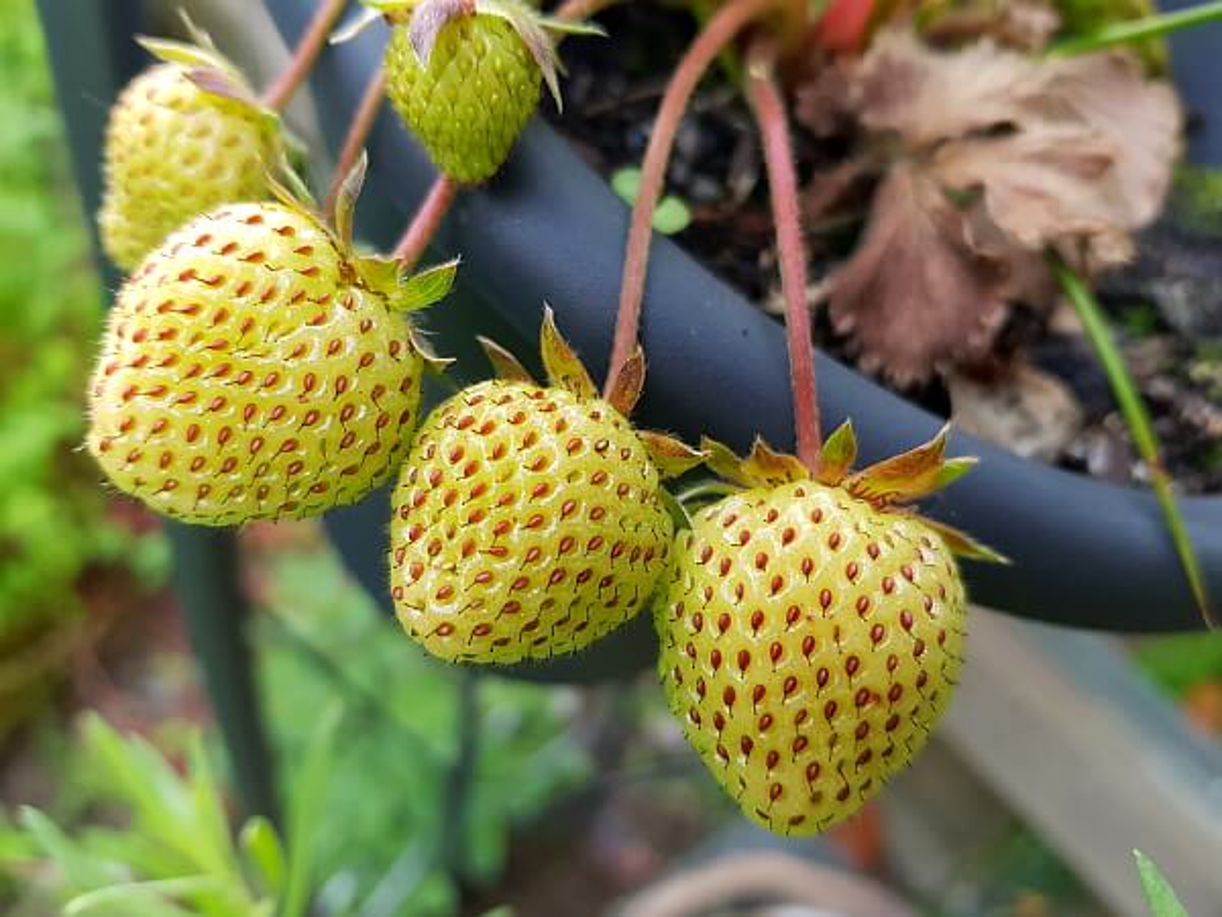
Question: Quick one: the strawberry stem near (789, 245) or the dried brown leaf near (915, 284), which is farther out from the camera?
A) the dried brown leaf B) the strawberry stem
Answer: A

Question: The large unripe strawberry near (815, 630) width?
A) 0.052 metres B) 0.012 metres C) 0.025 metres
Answer: C

Question: I need the width of the strawberry stem near (789, 245). (in metres)
Answer: 0.002 metres

Question: I'm about to grab the grass blade near (1137, 426). How wide is it? (in metres)
Answer: 0.002 metres

Question: Tell me how far into the scene the grass blade near (1137, 426) sits, measured from the camera.
A) 0.293 metres B) 0.131 metres C) 0.196 metres
Answer: C

Question: length the strawberry calyx near (864, 481) please
A) 0.060 metres B) 0.129 metres C) 0.013 metres D) 0.028 metres
Answer: D

